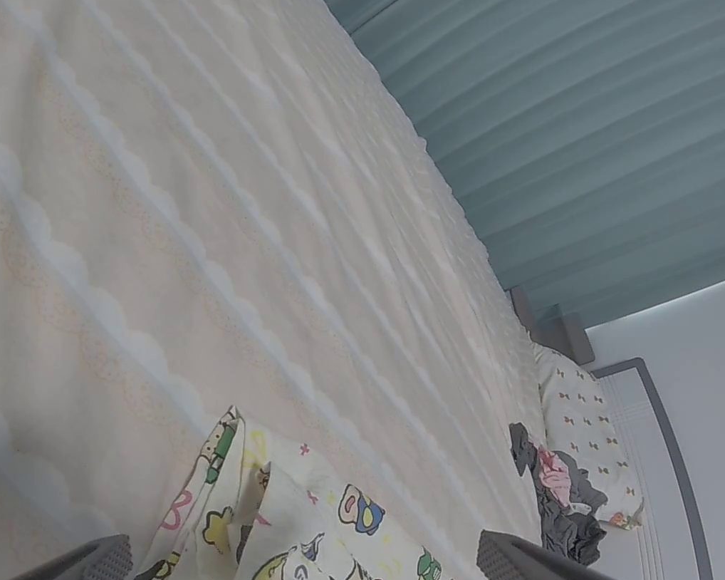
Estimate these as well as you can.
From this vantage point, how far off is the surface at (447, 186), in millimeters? about 1240 millimeters
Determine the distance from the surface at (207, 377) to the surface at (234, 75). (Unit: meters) about 0.320 meters
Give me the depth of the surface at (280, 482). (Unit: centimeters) about 14.7 centimeters
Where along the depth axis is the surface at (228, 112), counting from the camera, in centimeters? about 30.7 centimeters
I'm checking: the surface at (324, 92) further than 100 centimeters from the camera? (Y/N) N
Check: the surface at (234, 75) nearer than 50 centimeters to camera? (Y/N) Y
